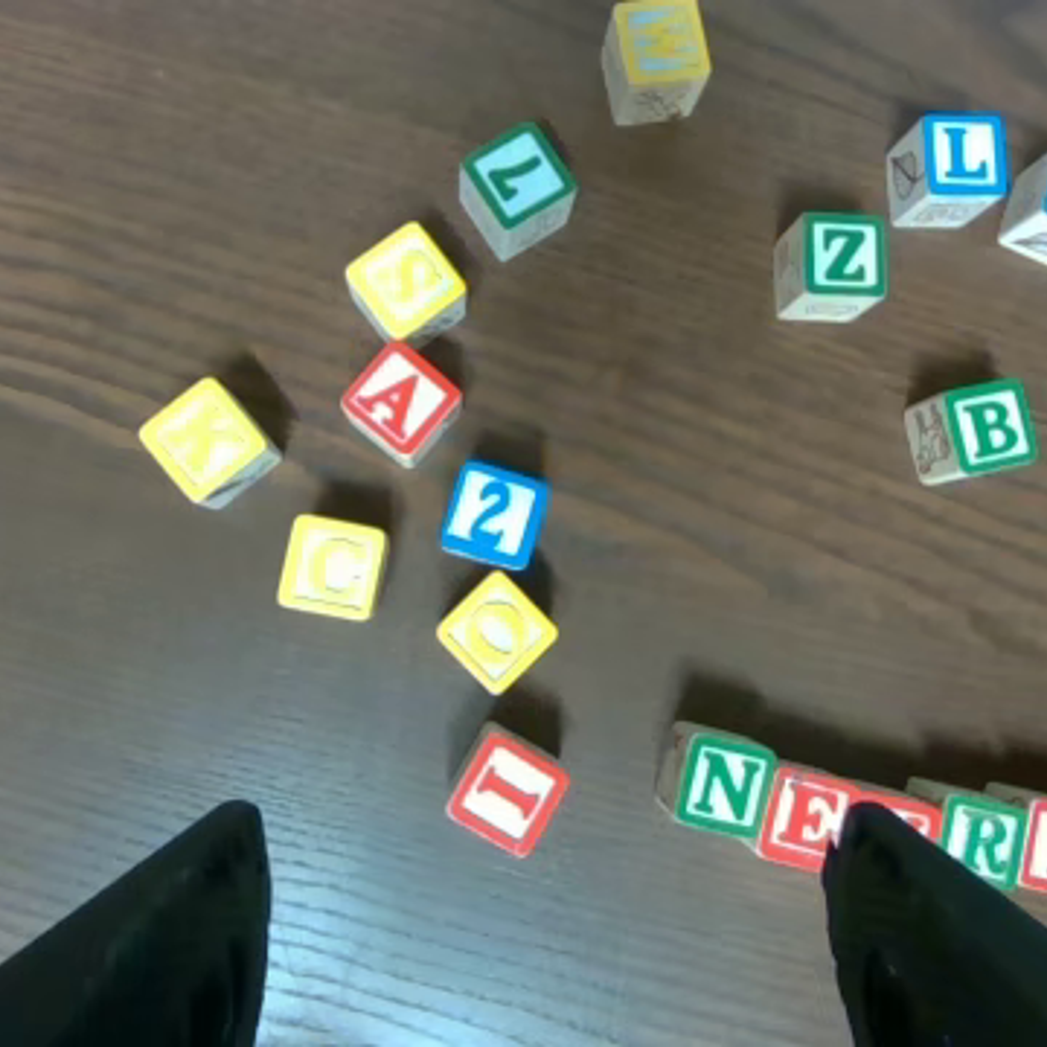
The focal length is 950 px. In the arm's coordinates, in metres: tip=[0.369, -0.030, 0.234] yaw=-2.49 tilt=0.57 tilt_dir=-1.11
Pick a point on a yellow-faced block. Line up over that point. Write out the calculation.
Yellow-faced block: pixel (498, 635)
Where the gripper would land: (458, 689)
Error right in the image ≈ 0.011 m
Error up in the image ≈ 0.019 m
Image right, in the arm's axes = (cos(yaw), sin(yaw)) = (cos(-2.49), sin(-2.49)) = (-0.795, -0.606)
Image up, in the arm's axes = (-sin(yaw), cos(yaw)) = (0.606, -0.795)
Move = error right · image right + error up · image up = 0.011 · (-0.795, -0.606) + 0.019 · (0.606, -0.795) = (0.003, -0.022) m
Target = tip + move = (0.369, -0.030) + (0.003, -0.022) = (0.372, -0.052) m
Distance to move = √(0.003² + (-0.022)²) = 0.022 m
Already lined up (within 0.02 m)? 0.022 ≥ 0.02, so no
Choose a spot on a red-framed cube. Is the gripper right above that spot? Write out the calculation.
Red-framed cube: pixel (402, 402)
Where the gripper would land: (458, 689)
Error right in the image ≈ -0.021 m
Error up in the image ≈ 0.095 m
Image right, in the arm's axes = (cos(yaw), sin(yaw)) = (cos(-2.49), sin(-2.49)) = (-0.795, -0.606)
Image up, in the arm's axes = (-sin(yaw), cos(yaw)) = (0.606, -0.795)
Move = error right · image right + error up · image up = -0.021 · (-0.795, -0.606) + 0.095 · (0.606, -0.795) = (0.074, -0.063) m
Target = tip + move = (0.369, -0.030) + (0.074, -0.063) = (0.443, -0.093) m
Distance to move = √(0.074² + (-0.063)²) = 0.097 m
Lined up (within 0.02 m)? 0.097 ≥ 0.02, so no
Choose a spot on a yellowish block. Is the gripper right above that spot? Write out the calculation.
Yellowish block: pixel (402, 277)
Where the gripper would land: (458, 689)
Error right in the image ≈ -0.022 m
Error up in the image ≈ 0.136 m
Image right, in the arm's axes = (cos(yaw), sin(yaw)) = (cos(-2.49), sin(-2.49)) = (-0.795, -0.606)
Image up, in the arm's axes = (-sin(yaw), cos(yaw)) = (0.606, -0.795)
Move = error right · image right + error up · image up = -0.022 · (-0.795, -0.606) + 0.136 · (0.606, -0.795) = (0.100, -0.095) m
Target = tip + move = (0.369, -0.030) + (0.100, -0.095) = (0.469, -0.125) m
Distance to move = √(0.100² + (-0.095)²) = 0.138 m
Lined up (within 0.02 m)? 0.138 ≥ 0.02, so no
